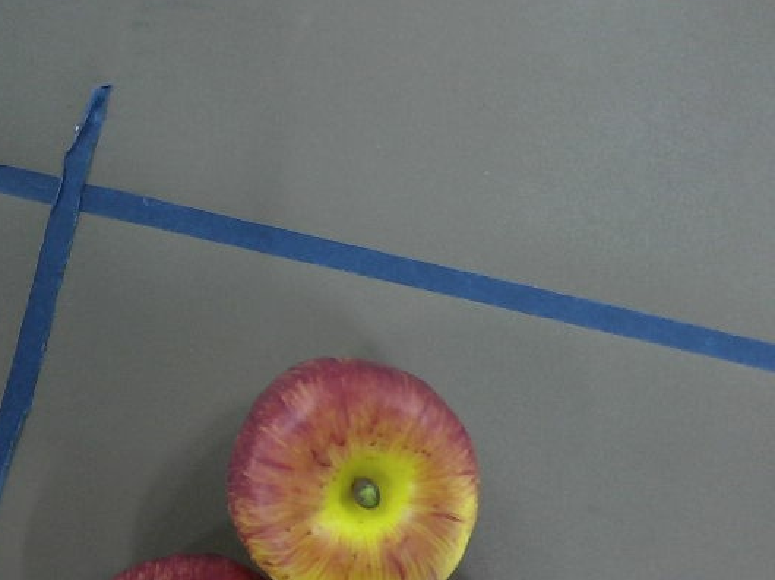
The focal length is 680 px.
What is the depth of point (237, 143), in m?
0.24
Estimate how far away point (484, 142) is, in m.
0.24
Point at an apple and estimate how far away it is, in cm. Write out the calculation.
Pixel: (354, 485)
Edges: (228, 483), (477, 483)
Size in pixels = 477 − 228 = 249 px
True size ≈ 6.6 cm
Distance = focal length × true size / size in pixels = 680 × 6.6 / 249 = 18.0 cm
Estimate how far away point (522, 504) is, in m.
0.24
